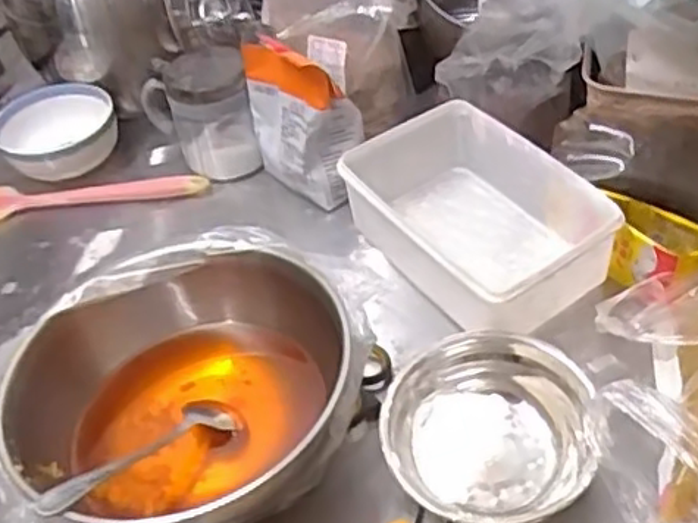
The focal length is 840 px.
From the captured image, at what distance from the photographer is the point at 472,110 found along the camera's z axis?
0.736m

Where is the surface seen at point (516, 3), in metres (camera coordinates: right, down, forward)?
(0.147, -0.227, 0.712)

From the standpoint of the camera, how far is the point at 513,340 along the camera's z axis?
60.2 centimetres

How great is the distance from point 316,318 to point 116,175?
302 millimetres

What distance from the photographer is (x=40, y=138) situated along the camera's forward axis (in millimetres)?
866

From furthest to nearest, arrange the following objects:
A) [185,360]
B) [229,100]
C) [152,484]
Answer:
[229,100]
[185,360]
[152,484]

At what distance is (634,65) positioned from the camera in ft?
2.225

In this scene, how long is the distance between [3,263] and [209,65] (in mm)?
246

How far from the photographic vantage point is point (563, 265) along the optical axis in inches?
23.92

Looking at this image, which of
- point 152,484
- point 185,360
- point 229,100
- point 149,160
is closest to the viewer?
point 152,484

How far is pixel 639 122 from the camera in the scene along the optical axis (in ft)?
2.336

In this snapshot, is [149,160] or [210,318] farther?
[149,160]

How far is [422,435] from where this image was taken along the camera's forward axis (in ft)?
1.960

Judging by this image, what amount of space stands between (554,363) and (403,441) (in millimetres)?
122

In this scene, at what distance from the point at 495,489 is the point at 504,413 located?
5.9cm

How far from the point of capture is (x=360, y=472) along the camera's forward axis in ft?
2.005

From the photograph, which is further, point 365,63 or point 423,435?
point 365,63

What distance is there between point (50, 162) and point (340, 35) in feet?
0.947

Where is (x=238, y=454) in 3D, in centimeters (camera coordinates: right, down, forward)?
(-7.4, 13.4, 61.0)

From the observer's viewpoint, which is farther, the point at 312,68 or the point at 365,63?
the point at 365,63

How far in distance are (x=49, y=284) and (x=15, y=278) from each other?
0.029 metres

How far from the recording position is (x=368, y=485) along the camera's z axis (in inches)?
23.54

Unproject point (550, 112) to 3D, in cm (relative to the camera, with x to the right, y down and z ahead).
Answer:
(18.0, -13.4, 72.9)
